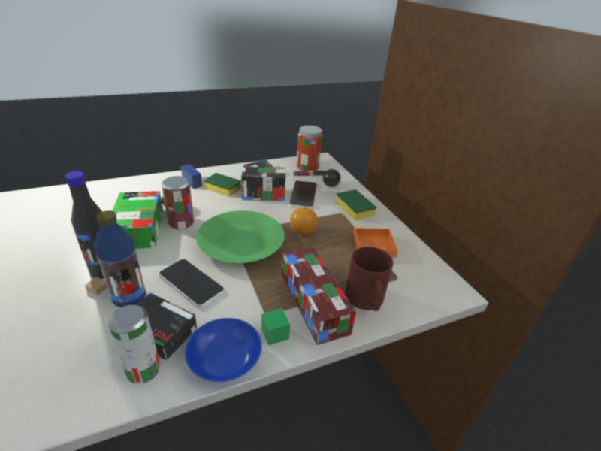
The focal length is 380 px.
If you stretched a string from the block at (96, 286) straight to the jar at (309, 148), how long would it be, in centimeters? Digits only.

72.3

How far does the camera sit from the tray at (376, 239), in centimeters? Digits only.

96.2

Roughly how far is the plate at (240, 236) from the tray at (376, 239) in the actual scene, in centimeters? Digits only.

34.5

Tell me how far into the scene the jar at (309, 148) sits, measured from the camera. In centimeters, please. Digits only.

120.1

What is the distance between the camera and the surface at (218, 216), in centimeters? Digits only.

96.7

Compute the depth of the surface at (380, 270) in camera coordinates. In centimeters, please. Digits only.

79.2

